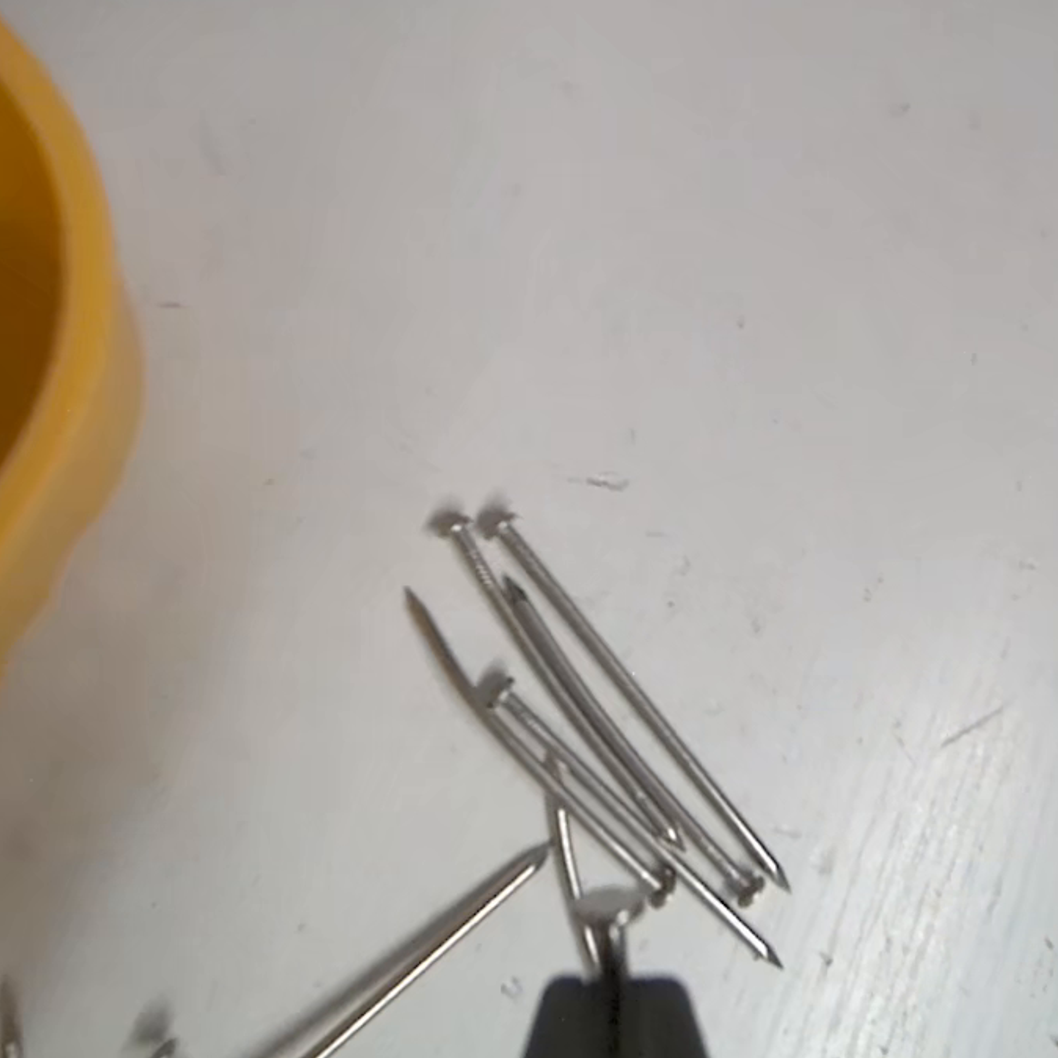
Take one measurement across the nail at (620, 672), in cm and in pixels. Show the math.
Actual span ≈ 8.9 cm
Edge pixels: (489, 512), (786, 875)
Apparent span = √((786 − 489)² + (875 − 512)²) = 469 px
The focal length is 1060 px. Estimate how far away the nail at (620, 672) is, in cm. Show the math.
Distance from the camera = focal length × actual span ÷ apparent span = 1060 × 8.9 ÷ 469 = 20.1 cm
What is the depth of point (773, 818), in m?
0.211
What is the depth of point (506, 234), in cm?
22.1
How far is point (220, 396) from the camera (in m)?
0.206
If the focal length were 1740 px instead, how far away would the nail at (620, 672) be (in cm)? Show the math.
Distance from the camera = focal length × actual span ÷ apparent span = 1740 × 8.9 ÷ 469 = 33.0 cm
